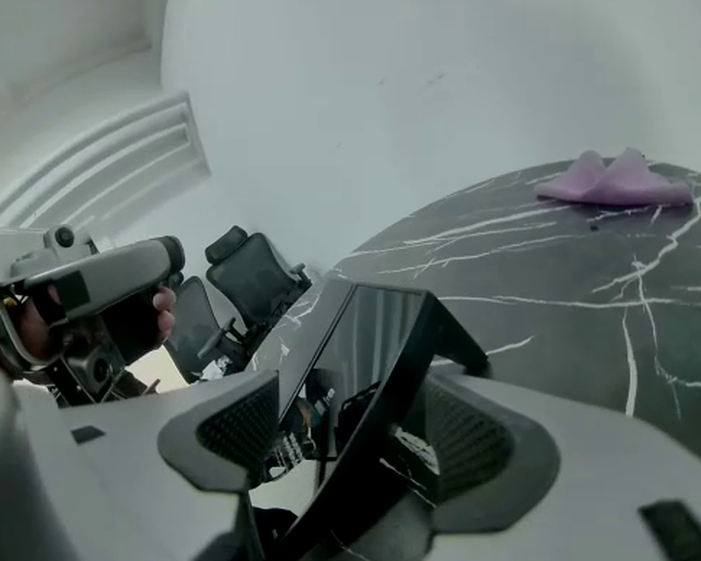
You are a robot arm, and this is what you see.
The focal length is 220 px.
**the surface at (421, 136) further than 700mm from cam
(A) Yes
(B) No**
(B) No

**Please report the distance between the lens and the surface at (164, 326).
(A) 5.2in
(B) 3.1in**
(A) 5.2in

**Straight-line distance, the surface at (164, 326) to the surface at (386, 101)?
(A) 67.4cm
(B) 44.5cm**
(A) 67.4cm

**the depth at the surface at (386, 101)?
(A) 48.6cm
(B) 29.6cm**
(A) 48.6cm

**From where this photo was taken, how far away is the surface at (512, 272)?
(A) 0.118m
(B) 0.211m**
(B) 0.211m

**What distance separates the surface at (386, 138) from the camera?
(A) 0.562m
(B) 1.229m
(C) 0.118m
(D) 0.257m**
(A) 0.562m

